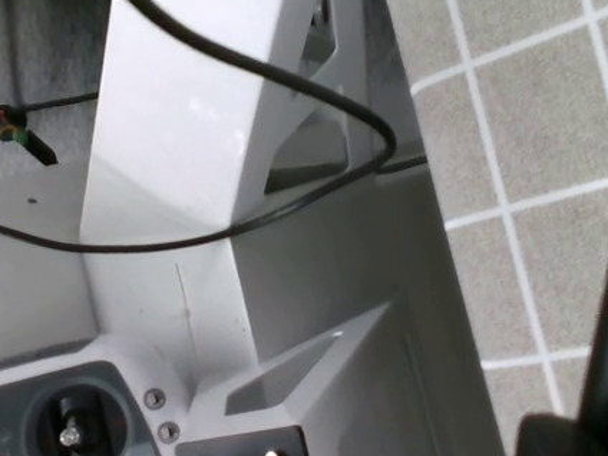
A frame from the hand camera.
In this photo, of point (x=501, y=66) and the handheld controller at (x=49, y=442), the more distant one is the handheld controller at (x=49, y=442).
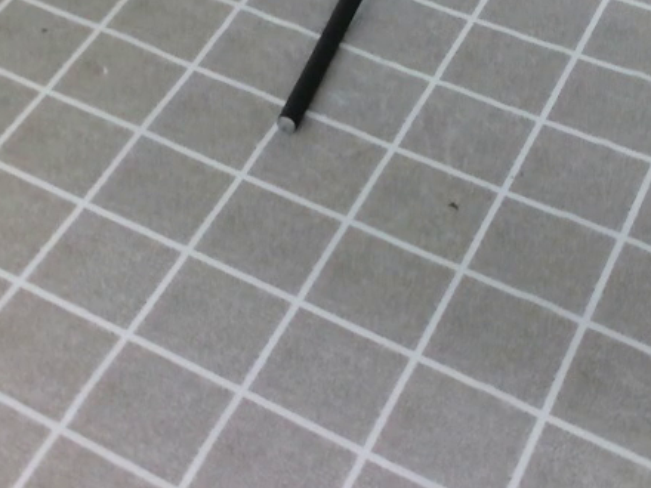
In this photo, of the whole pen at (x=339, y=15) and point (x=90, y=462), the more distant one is the whole pen at (x=339, y=15).
